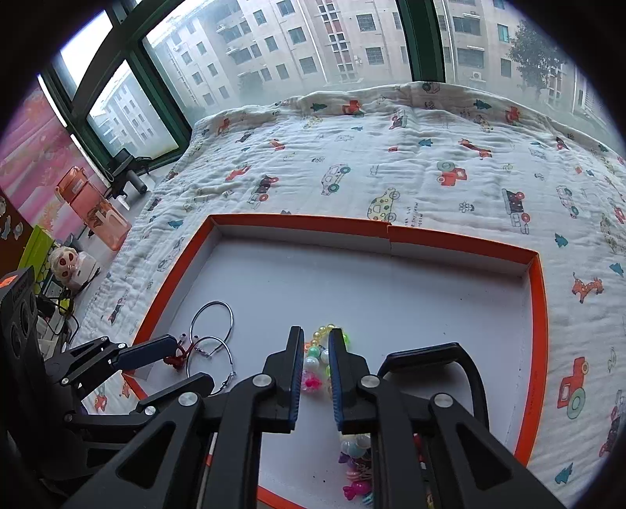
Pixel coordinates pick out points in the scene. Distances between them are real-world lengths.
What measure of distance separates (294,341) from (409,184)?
0.195 metres

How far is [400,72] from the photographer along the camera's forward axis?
0.282 metres

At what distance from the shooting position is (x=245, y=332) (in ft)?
0.589

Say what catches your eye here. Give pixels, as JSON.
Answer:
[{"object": "small doll", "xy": [66, 262]}, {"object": "bead bracelet", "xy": [319, 352]}, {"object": "hoops", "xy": [211, 336]}, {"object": "black band", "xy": [427, 352]}, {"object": "orange water bottle", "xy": [94, 207]}]

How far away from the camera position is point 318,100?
13.69 inches

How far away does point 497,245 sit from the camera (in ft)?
0.418

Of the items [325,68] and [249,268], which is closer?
[249,268]

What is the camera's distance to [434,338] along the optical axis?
0.137 m

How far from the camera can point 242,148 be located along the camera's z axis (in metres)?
0.367

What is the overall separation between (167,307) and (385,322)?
19.8 cm

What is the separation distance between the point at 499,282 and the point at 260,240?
0.213 metres

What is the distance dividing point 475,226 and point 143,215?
526mm

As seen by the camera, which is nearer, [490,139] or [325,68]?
[490,139]

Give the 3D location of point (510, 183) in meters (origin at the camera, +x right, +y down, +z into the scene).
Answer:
(0.211, -0.094, 0.181)

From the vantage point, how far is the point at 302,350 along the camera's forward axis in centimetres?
10.1

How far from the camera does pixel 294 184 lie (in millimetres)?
269

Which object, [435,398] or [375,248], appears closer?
[435,398]

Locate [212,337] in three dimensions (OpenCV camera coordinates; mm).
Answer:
(-85, 55, 183)
